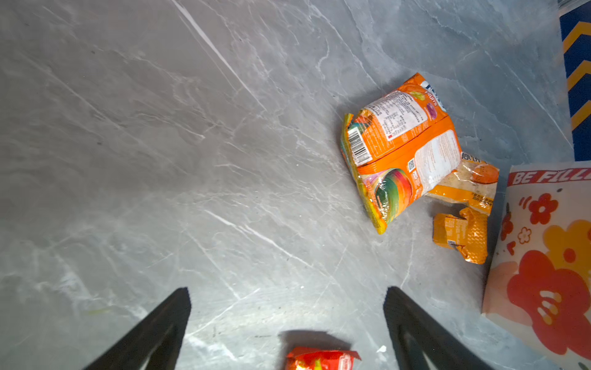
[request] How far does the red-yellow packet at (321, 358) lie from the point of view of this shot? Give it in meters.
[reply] approx. 0.21 meters
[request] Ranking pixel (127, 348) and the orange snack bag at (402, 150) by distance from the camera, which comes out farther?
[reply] the orange snack bag at (402, 150)
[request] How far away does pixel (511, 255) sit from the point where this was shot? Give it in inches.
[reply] approx. 11 inches
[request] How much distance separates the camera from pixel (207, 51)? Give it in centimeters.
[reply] approx. 21 centimeters
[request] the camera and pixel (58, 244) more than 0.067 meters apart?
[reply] yes
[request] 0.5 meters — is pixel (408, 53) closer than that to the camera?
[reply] yes
